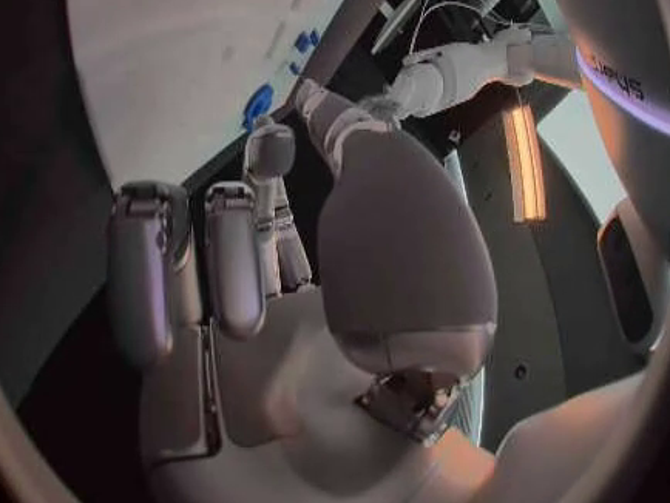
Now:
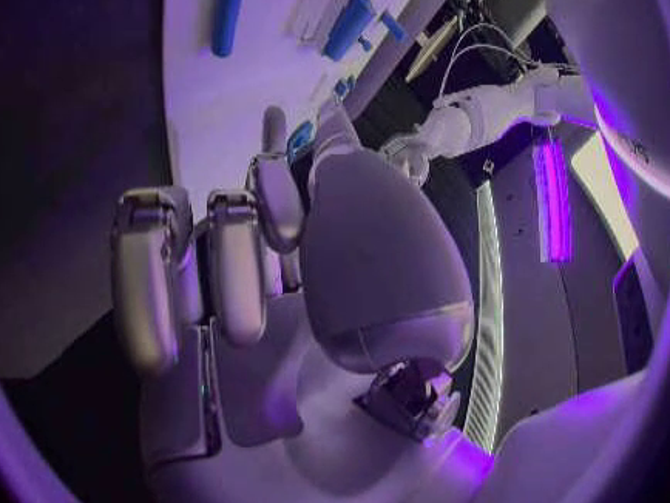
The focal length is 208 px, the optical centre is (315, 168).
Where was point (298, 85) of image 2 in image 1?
[251, 32]
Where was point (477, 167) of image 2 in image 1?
[443, 138]
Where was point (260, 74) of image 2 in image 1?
[198, 8]
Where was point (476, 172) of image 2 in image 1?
[442, 142]
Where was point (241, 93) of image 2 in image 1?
[175, 33]
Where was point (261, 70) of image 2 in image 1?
[200, 1]
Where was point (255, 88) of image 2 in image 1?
[194, 28]
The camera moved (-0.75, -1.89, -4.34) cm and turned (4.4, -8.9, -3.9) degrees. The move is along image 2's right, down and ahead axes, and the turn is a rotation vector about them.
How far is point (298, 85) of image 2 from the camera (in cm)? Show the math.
Same point in image 1: (251, 32)
Lens distortion: too large to triangulate
Depth ≈ 25.9 cm
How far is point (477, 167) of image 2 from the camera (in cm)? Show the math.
Same point in image 1: (443, 138)
Lens distortion: too large to triangulate
Depth ≈ 258.8 cm
